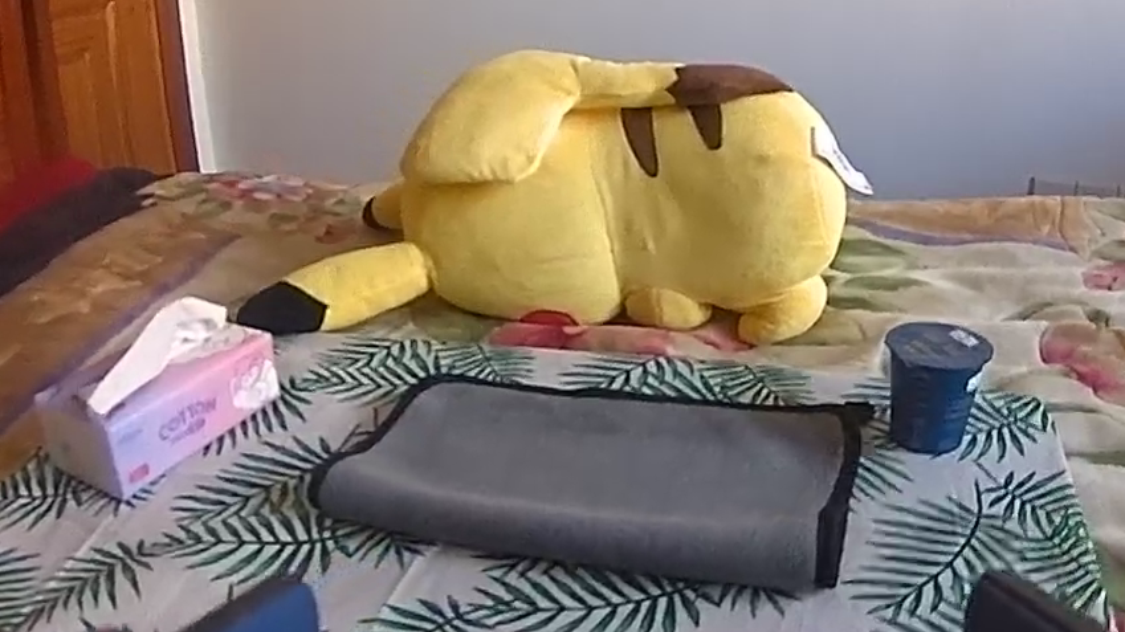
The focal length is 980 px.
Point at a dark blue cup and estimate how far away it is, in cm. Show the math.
Pixel: (940, 362)
Edges: (939, 323), (939, 453)
Size in pixels = 453 - 323 = 130 px
Actual size ≈ 7.8 cm
Depth = focal length · actual size / size in pixels = 980 · 7.8 / 130 = 58.8 cm
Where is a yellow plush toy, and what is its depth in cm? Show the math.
Pixel: (586, 188)
Edges: (552, 308), (558, 54)
Size in pixels = √((558 - 552)² + (308 - 54)²) = 254 px
Actual size ≈ 20.6 cm
Depth = focal length · actual size / size in pixels = 980 · 20.6 / 254 = 79.5 cm
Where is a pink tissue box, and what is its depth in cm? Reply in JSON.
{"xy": [211, 392], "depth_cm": 57.5}
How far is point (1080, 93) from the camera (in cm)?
153.8
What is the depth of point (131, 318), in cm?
76.4
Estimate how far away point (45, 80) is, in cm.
91.2
